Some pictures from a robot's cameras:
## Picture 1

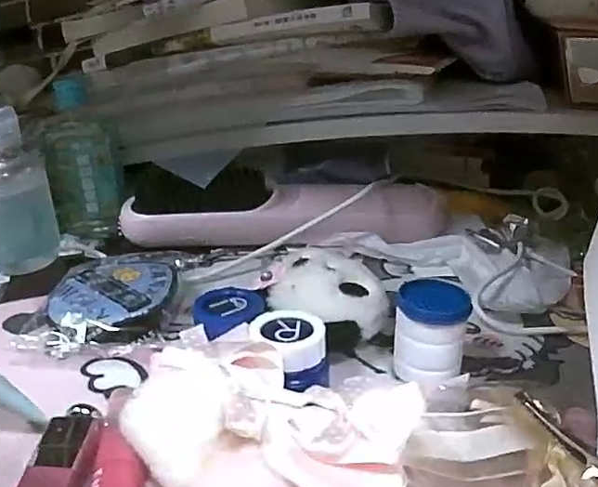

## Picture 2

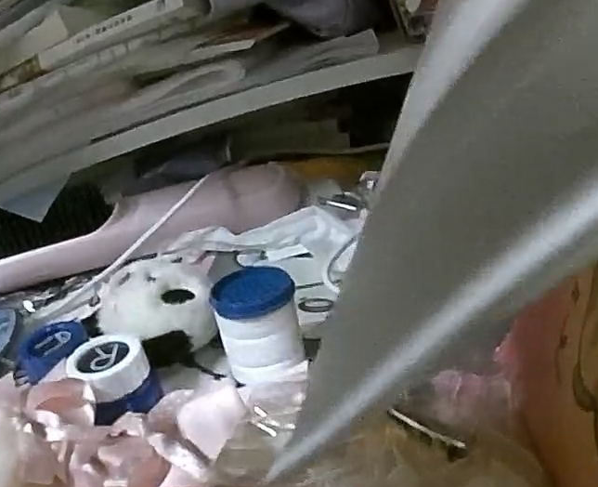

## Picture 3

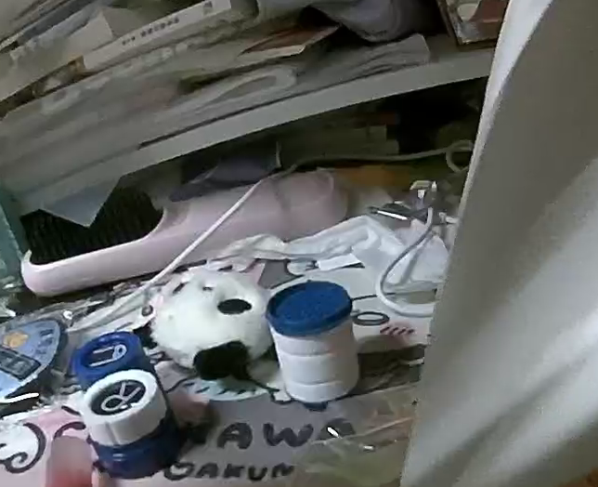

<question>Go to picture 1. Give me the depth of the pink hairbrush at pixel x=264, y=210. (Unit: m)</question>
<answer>0.341</answer>
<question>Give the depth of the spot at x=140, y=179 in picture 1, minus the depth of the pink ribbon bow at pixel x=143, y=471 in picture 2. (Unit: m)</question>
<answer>0.214</answer>
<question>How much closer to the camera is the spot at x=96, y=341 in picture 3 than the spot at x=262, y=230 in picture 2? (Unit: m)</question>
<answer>0.094</answer>
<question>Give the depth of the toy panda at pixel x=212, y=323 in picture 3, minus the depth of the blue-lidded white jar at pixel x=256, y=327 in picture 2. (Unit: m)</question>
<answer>0.029</answer>
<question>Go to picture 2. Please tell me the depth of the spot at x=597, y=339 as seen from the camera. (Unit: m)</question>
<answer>0.125</answer>
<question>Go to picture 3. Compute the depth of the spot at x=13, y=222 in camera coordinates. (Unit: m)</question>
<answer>0.350</answer>
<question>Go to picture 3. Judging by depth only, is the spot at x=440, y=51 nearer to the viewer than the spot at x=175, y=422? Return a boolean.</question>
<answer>False</answer>
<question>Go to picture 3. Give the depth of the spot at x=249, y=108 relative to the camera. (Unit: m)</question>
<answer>0.320</answer>
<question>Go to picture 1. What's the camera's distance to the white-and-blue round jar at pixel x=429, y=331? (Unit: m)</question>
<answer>0.207</answer>
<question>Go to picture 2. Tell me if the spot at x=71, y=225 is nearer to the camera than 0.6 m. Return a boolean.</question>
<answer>True</answer>
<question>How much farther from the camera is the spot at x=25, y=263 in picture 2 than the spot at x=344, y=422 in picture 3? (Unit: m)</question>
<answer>0.119</answer>
